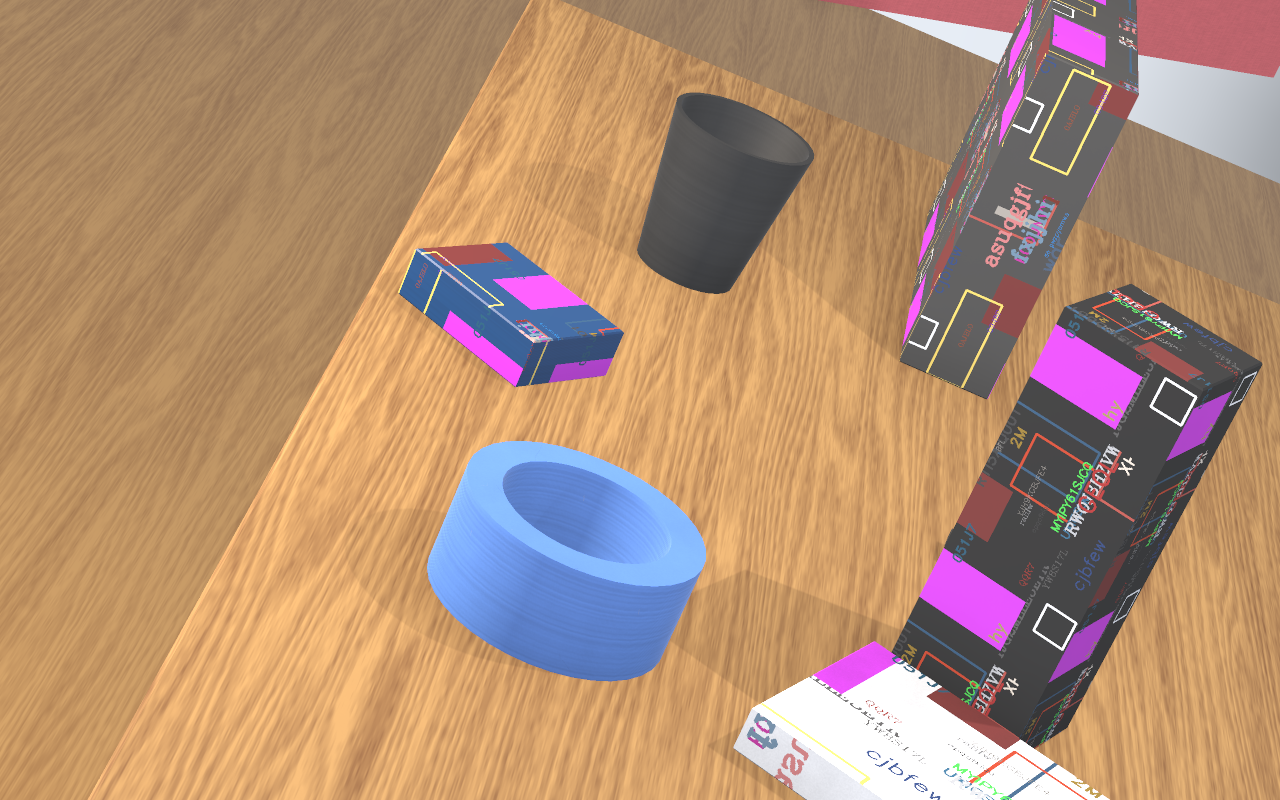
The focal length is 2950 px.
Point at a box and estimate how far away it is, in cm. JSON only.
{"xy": [1074, 508], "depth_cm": 124.3}
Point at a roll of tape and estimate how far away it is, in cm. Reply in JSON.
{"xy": [557, 583], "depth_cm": 119.0}
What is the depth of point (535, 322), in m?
1.443
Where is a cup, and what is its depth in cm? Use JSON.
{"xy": [718, 190], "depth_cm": 160.1}
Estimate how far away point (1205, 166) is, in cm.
586.7
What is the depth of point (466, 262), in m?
1.475
